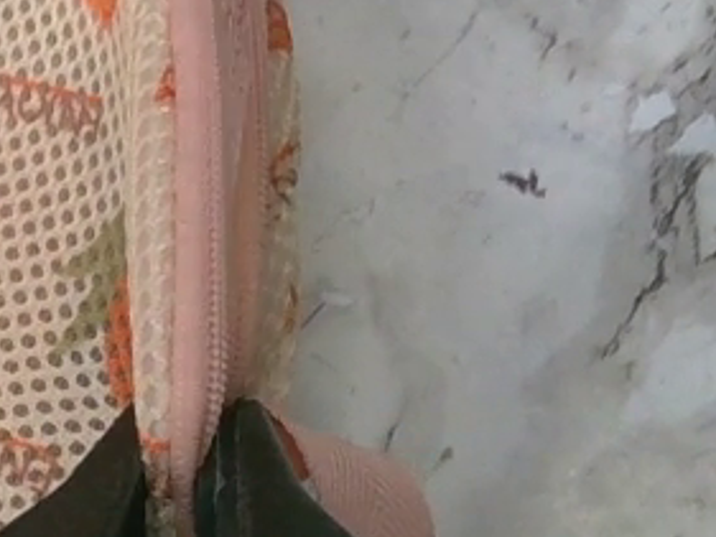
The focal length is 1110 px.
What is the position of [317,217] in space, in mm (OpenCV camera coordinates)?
(-8, -10, 214)

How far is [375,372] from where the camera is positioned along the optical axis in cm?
21.4

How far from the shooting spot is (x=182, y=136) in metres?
0.131

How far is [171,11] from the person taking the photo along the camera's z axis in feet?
0.446

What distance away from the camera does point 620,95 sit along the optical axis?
0.207 metres

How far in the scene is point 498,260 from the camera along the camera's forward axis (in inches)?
8.31

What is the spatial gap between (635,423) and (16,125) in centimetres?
12.3

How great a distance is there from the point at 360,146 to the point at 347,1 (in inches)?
1.09

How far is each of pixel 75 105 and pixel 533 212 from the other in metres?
0.091

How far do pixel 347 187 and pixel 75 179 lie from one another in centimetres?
6.8

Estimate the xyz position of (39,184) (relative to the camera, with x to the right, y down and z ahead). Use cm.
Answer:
(-4.7, -1.2, 15.8)

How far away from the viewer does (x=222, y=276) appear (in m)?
0.129

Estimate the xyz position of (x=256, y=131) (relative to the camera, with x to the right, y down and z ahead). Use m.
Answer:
(-0.014, -0.018, 0.144)

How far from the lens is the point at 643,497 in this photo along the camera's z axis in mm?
210

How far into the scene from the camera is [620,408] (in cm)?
21.0

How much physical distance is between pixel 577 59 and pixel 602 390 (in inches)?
2.41

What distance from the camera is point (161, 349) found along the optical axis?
0.412ft
